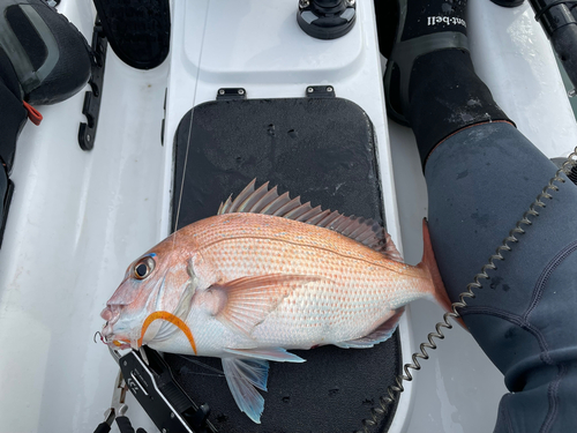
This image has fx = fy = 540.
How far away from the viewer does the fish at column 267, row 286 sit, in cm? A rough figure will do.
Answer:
57 centimetres
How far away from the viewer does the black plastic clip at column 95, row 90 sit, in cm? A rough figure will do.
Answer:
89 centimetres
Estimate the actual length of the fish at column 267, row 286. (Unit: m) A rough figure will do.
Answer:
0.37 metres
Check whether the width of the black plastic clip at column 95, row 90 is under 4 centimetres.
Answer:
Yes
